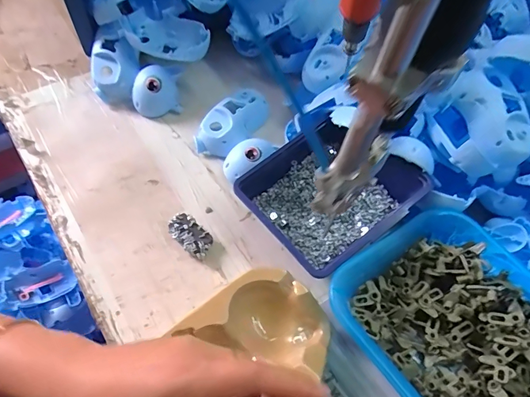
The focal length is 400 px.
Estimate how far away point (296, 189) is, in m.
0.408
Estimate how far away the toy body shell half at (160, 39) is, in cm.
54.0
